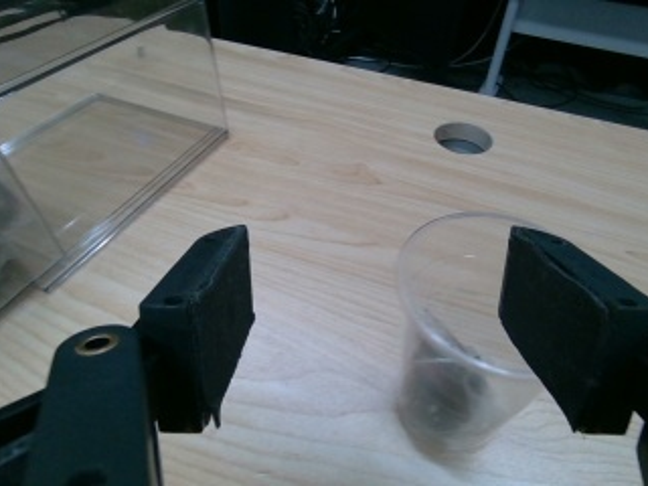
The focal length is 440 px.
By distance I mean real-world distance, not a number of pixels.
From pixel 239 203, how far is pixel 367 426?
0.583ft

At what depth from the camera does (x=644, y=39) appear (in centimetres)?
139.4

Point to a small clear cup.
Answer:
[454, 335]

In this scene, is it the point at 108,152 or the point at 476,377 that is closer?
the point at 476,377

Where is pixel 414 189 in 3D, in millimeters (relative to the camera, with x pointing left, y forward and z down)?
(-68, 327, -40)

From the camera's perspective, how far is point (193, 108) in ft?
1.061

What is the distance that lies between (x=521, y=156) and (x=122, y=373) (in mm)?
362

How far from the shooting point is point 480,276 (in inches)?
7.08

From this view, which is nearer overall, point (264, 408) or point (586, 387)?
point (586, 387)

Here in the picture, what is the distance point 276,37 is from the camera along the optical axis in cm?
147.1

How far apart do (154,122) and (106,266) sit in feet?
0.322

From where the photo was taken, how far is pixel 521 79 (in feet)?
6.041

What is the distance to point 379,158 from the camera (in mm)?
354

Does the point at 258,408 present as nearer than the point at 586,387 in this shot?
No

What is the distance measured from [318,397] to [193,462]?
0.063 meters

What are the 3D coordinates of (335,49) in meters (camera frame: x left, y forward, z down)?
(-0.048, 1.802, -0.794)

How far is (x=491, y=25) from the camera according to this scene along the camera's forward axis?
170.3 cm

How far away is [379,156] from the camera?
0.356m
